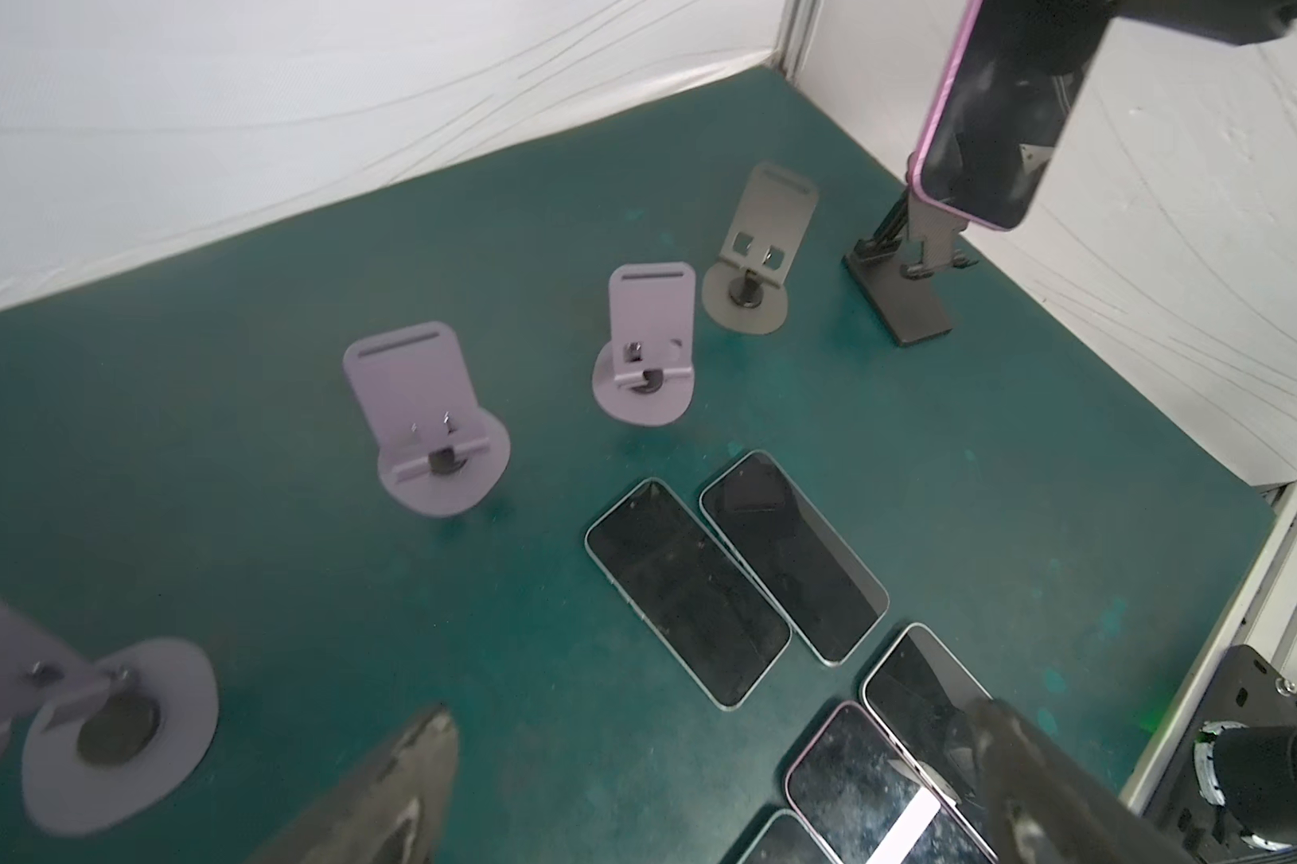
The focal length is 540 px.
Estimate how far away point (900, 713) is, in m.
0.36
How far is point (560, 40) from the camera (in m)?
0.52
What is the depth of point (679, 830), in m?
0.31
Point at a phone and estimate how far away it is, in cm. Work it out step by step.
Position in the image: (675, 574)
Edges: (615, 505), (762, 675)
Size in pixels = √((762 - 615)² + (675 - 505)²) = 225 px
Physical size ≈ 14.9 cm
Depth = focal length × physical size / size in pixels = 540 × 14.9 / 225 = 35.8 cm
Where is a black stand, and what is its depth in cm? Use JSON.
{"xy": [909, 296], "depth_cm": 53.5}
